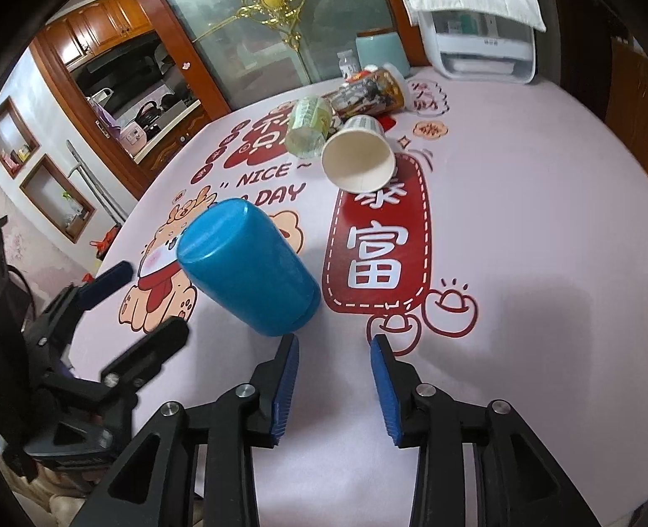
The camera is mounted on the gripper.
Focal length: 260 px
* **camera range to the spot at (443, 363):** 5.9 inches
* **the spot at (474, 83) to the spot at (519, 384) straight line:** 22.6 inches
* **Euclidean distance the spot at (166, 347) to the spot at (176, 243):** 11.9 inches
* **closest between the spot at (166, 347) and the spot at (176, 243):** the spot at (166, 347)
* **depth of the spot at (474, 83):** 15.0 inches
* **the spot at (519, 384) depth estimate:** 4.7 inches
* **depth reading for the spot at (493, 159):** 9.3 inches
